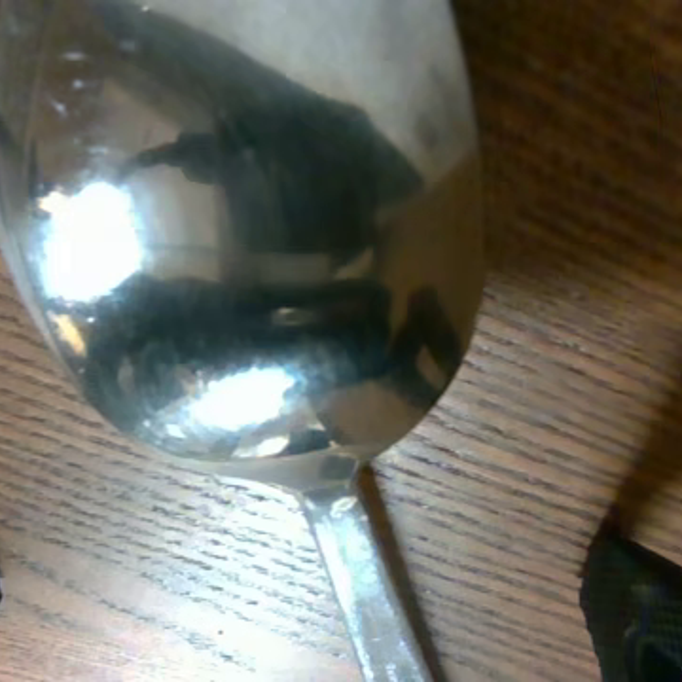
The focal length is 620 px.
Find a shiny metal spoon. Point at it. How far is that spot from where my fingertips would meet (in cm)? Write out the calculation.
Where the fingertips would meet: pixel (279, 564), depth ≈ 9.5 cm
Shiny metal spoon: pixel (224, 141), depth ≈ 4.8 cm
Ahead = object depth − fingertip depth = 4.8 − 9.5 = -4.7 cm
Right of the fingertips ≈ -0.4 cm
Down from the fingertips ≈ -5.0 cm
Total distance = √(ahead² + right² + down²) = √((-4.7)² + (-0.4)² + (-5.0)²) = 6.9 cm
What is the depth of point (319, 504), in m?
0.08
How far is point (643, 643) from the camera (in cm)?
7.9
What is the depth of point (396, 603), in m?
0.09
